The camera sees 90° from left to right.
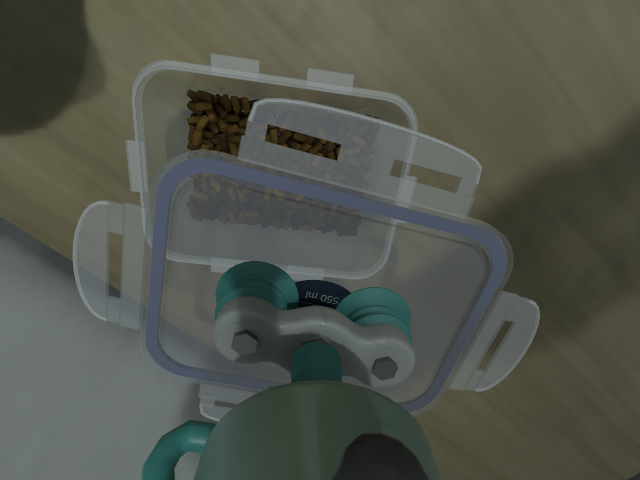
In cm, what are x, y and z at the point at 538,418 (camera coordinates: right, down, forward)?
(21.8, 17.8, 31.6)

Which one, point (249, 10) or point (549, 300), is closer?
point (249, 10)

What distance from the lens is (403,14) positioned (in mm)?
183

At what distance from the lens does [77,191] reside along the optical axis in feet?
0.711

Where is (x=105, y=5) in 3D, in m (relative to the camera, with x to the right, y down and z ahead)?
(-0.120, -0.131, 0.177)

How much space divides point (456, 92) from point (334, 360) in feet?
0.604

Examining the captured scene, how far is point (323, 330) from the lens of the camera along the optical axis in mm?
103

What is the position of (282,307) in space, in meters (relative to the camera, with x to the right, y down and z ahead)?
(-0.013, 0.024, 0.113)

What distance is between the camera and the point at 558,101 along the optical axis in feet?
0.666

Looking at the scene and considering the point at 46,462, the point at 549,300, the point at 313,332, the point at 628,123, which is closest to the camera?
the point at 313,332

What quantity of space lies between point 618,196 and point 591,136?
53 mm

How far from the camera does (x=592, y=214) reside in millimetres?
234

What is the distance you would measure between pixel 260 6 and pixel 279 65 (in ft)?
0.101

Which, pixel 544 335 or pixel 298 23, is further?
pixel 544 335

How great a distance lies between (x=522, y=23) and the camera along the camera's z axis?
0.186 meters

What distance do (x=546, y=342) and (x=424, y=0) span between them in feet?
0.930

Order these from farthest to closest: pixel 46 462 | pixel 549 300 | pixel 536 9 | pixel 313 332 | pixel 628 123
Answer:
pixel 549 300
pixel 628 123
pixel 536 9
pixel 46 462
pixel 313 332

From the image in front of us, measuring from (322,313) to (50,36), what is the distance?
22.3 centimetres

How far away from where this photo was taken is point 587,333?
10.89 inches

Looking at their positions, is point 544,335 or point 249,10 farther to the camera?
point 544,335

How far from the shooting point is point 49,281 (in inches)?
9.11

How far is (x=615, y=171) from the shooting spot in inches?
8.73

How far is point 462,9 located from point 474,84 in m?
0.041
